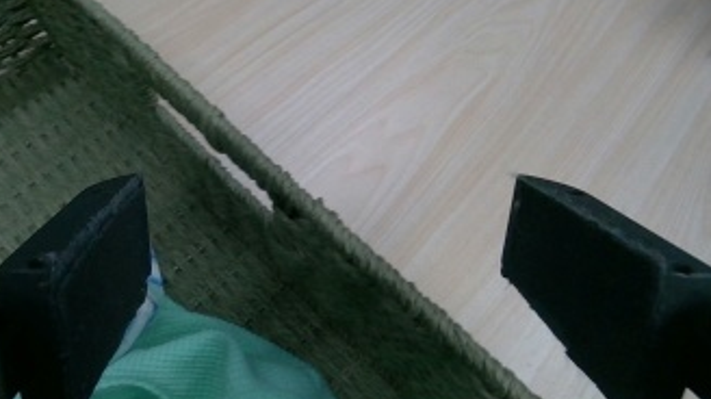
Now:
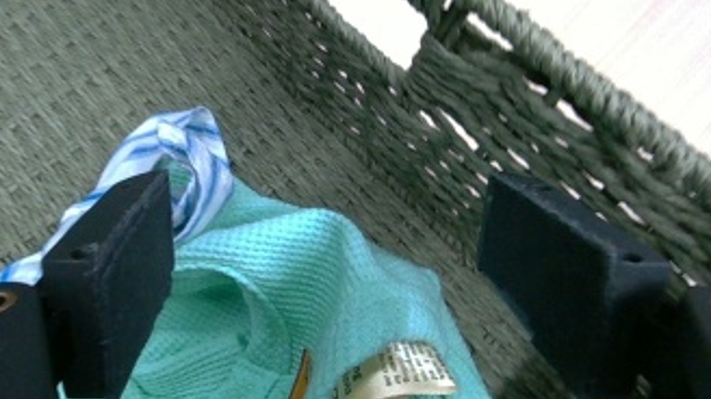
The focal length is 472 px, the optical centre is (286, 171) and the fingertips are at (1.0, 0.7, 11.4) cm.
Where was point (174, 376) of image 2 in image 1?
out of view
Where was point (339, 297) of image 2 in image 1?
out of view
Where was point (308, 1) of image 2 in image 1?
[205, 162]
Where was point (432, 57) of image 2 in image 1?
[279, 218]
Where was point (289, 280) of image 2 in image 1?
[191, 390]
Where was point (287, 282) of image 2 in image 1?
[190, 391]
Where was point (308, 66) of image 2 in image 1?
[219, 201]
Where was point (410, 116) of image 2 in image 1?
[285, 249]
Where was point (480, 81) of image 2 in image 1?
[309, 239]
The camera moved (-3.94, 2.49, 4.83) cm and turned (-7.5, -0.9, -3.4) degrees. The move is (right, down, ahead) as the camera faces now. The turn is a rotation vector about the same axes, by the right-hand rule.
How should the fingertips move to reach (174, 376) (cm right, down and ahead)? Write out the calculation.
In image 1: out of view, so can't triangulate
Depth by eye ≈ 16.9 cm
Right of the camera = (x − centre x) × depth / focal length = (174 − 286) × 16.9 / 472 = -4.0 cm
Down from the camera = (y − centre y) × depth / focal length = (376 − 171) × 16.9 / 472 = 7.3 cm
From the fingertips = (right, down, depth) − fingertips = (-4.0, 7.3, 16.9) − (1.0, 0.7, 11.4) = (-5.0, 6.6, 5.5) cm
Between the fingers? no
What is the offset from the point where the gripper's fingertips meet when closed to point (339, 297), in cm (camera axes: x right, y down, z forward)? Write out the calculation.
In image 1: out of view, so can't triangulate
Depth by eye ≈ 11.8 cm
Right of the camera = (x − centre x) × depth / focal length = (339 − 286) × 11.8 / 472 = 1.3 cm
Down from the camera = (y − centre y) × depth / focal length = (297 − 171) × 11.8 / 472 = 3.2 cm
From the fingertips = (right, down, depth) − fingertips = (1.3, 3.2, 11.8) − (1.0, 0.7, 11.4) = (0.3, 2.5, 0.4) cm
Between the fingers? no
